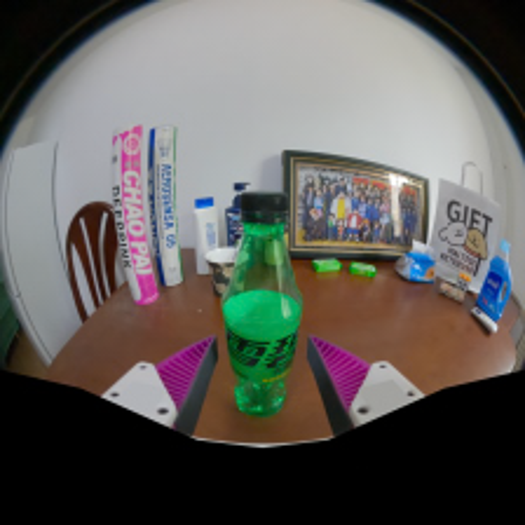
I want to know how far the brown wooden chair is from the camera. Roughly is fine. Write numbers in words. twenty-two inches
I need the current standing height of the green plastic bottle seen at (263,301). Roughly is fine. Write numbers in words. ten inches
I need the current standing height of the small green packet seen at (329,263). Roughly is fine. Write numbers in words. one inch
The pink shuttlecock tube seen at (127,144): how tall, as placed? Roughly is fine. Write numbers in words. fifteen inches
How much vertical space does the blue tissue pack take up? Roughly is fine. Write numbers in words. three inches
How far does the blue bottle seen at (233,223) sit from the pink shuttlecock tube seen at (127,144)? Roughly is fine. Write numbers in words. fourteen inches
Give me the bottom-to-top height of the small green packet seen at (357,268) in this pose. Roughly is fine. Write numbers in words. one inch
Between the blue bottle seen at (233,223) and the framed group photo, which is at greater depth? the framed group photo
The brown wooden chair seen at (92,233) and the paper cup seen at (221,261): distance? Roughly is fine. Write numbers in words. twenty-two inches
